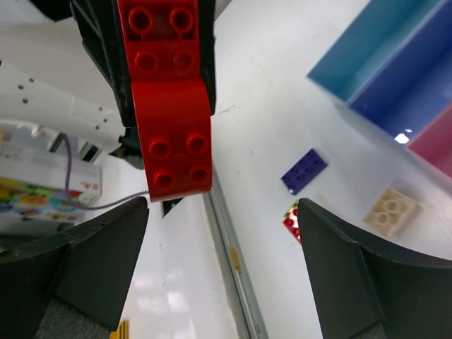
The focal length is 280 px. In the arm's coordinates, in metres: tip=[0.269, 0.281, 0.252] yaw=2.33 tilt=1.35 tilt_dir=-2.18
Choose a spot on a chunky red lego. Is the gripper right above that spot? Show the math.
Chunky red lego: at (171, 109)
Where the gripper would land: (221, 203)
Offset right in the picture ≈ 0.017 m, ignoring height (the point only appears left of the landing spot because of the viewpoint)
Offset up in the picture ≈ 0.027 m
Picture right, in the arm's axes = (cos(yaw), sin(yaw)) = (cos(2.33), sin(2.33)) = (-0.688, 0.725)
Picture up, in the arm's axes = (-sin(yaw), cos(yaw)) = (-0.725, -0.688)
Move = offset right × picture right + offset up × picture up = 0.017 × (-0.688, 0.725) + 0.027 × (-0.725, -0.688) = (-0.031, -0.006) m
Goal = tip + move = (0.269, 0.281) + (-0.031, -0.006) = (0.238, 0.275) m
Length of the move = √((-0.031)² + (-0.006)²) = 0.032 m
Lined up (within 0.02 m)? 0.032 ≥ 0.02, so no
